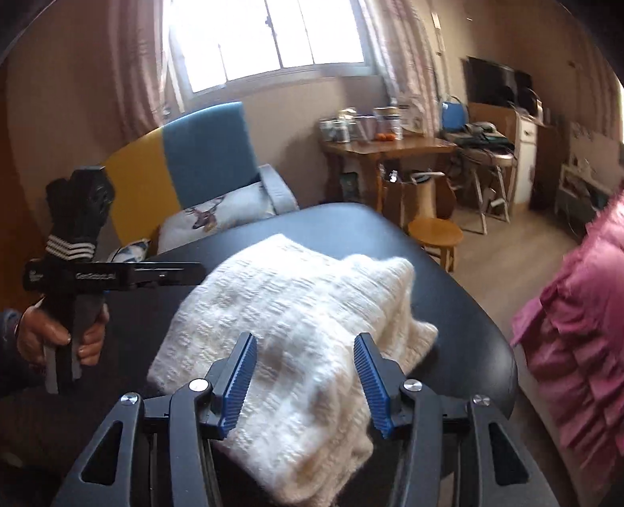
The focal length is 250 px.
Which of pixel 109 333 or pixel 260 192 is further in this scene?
pixel 260 192

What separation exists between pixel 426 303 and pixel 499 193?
1.510 m

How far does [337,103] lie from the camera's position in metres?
1.225

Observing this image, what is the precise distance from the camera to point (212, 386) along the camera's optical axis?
7.4 cm

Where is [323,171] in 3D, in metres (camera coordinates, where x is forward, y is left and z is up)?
(1.396, -0.068, 0.487)

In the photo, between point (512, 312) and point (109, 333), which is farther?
point (512, 312)

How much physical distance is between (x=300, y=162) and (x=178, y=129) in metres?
0.702

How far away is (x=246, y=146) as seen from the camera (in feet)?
3.285

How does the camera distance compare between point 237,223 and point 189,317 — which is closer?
point 189,317

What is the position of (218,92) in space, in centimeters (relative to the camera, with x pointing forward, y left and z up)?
(108.1, 50.9, 91.3)

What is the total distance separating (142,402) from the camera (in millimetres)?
58

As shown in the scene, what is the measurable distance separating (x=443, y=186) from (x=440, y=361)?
1109 millimetres

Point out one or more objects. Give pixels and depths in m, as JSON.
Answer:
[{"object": "wooden table", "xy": [386, 147], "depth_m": 0.944}, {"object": "round stool", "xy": [436, 232], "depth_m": 1.027}, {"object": "garment", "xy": [302, 296], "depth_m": 0.241}]

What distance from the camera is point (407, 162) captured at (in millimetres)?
1113

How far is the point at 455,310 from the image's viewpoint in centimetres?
28.0

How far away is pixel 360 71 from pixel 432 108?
0.488 metres

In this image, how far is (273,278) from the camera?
10.69 inches

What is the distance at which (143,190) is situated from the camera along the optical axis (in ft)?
3.070
